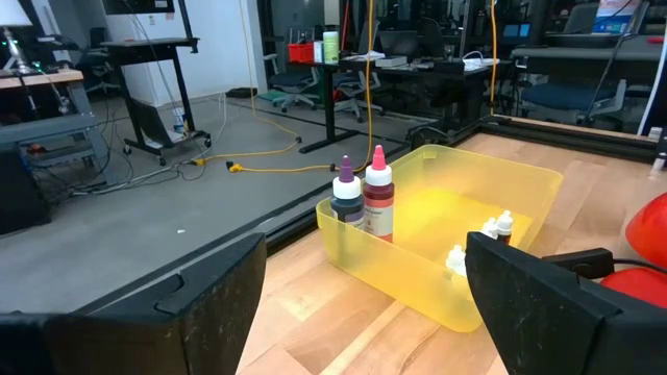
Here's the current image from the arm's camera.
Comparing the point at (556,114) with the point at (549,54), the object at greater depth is the point at (556,114).
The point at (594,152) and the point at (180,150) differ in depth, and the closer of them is the point at (594,152).
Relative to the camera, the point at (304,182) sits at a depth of 2.59m.
